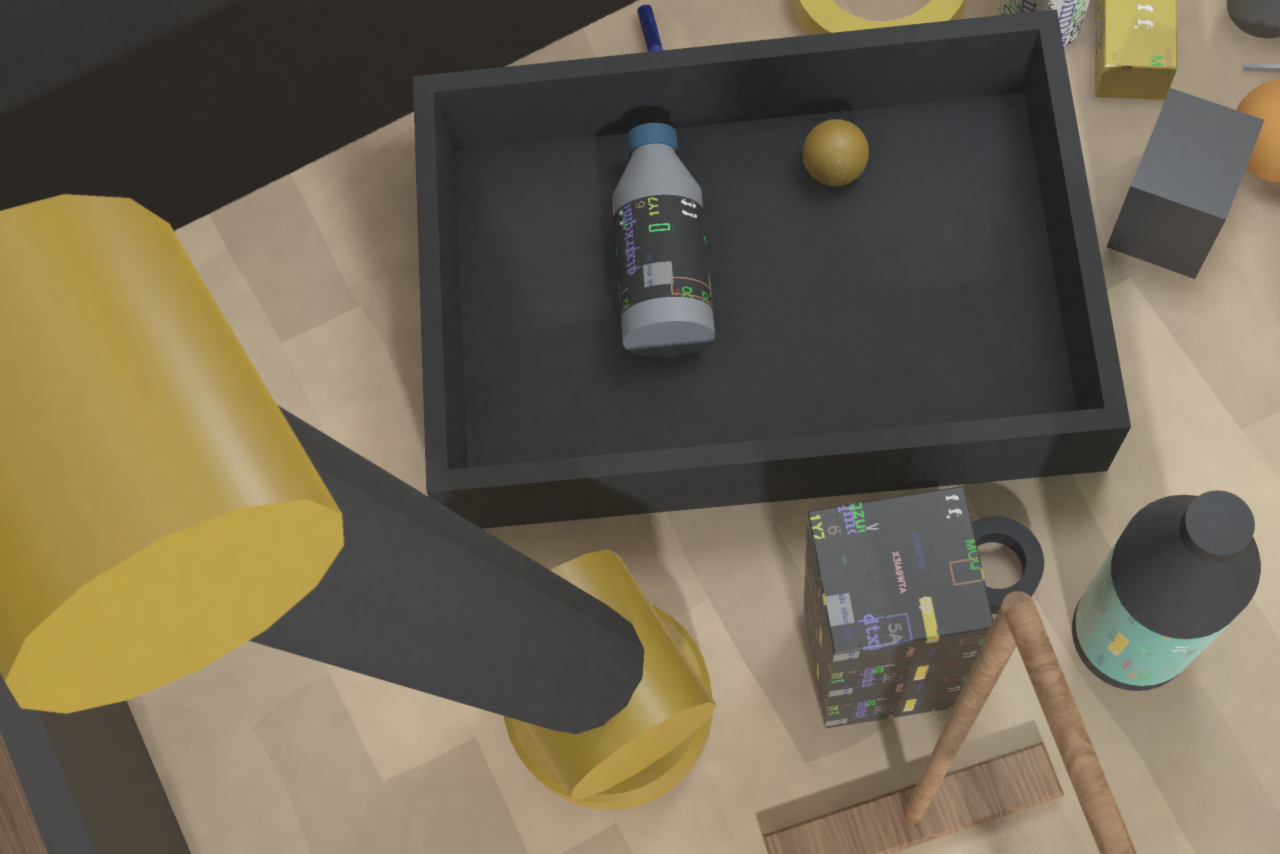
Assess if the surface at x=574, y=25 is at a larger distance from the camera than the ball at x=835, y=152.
yes
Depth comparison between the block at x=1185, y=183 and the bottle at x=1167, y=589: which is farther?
the block
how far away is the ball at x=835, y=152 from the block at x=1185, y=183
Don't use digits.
twenty centimetres
